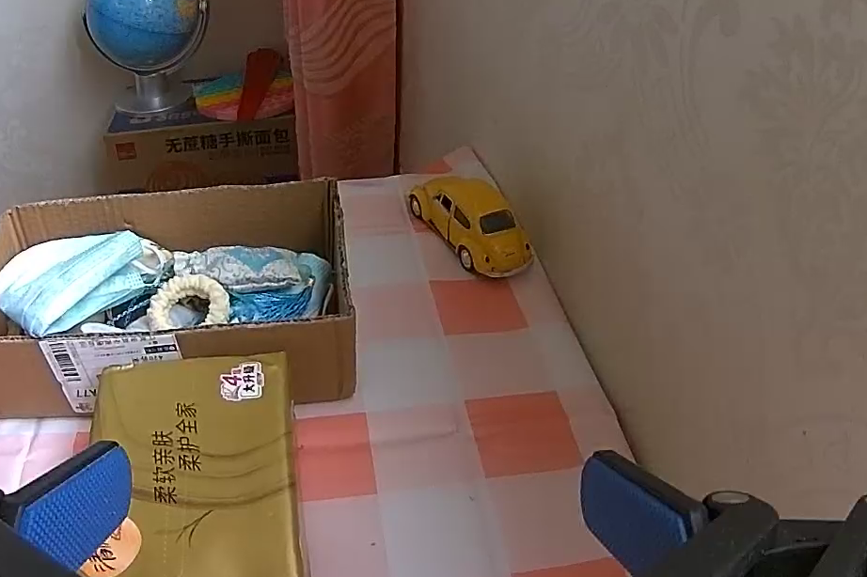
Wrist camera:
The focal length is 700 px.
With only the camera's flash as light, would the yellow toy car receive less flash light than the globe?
no

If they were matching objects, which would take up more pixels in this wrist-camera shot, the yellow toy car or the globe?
the yellow toy car

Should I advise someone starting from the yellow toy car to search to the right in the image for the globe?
no

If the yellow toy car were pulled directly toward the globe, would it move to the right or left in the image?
left

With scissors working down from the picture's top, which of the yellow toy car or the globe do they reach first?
the globe

